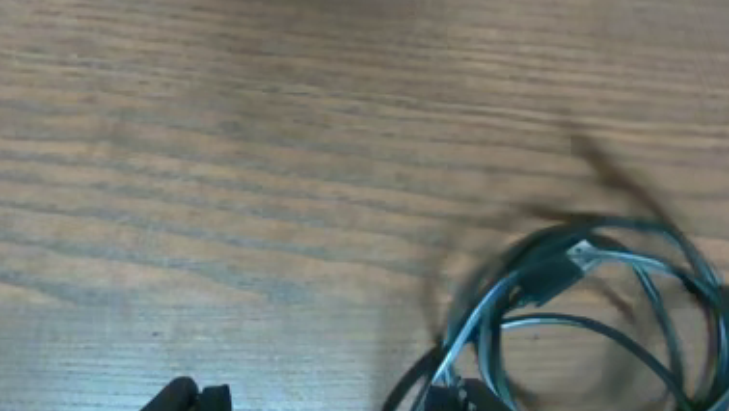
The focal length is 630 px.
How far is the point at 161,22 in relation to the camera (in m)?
0.274

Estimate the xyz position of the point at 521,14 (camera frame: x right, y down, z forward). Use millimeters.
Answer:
(77, -94, 312)

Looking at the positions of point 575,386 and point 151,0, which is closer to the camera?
point 151,0

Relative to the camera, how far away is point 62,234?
0.858 feet

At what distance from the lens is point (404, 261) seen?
0.293 meters

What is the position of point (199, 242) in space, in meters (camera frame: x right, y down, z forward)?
(-0.073, 0.016, 0.274)

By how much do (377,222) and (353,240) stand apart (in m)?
0.014

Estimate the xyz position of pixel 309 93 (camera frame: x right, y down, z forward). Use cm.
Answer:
(-2.6, -5.2, 28.7)

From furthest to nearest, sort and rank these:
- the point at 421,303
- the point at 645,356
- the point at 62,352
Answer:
the point at 645,356, the point at 421,303, the point at 62,352

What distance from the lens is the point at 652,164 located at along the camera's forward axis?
0.323 meters

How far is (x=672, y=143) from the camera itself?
1.069 ft

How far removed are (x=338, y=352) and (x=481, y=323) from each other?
0.225ft

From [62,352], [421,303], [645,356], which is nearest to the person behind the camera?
[62,352]

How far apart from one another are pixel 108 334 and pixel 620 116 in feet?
0.866

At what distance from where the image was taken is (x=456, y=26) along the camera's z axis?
30.4cm

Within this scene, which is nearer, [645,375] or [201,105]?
[201,105]

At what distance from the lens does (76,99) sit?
26.5 centimetres

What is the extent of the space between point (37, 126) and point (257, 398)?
15.2 centimetres

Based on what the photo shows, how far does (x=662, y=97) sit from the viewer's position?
1.069 feet

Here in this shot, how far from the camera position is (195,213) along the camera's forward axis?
10.78 inches

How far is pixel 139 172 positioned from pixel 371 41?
0.400ft

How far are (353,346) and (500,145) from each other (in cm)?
11.8

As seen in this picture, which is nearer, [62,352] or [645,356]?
[62,352]
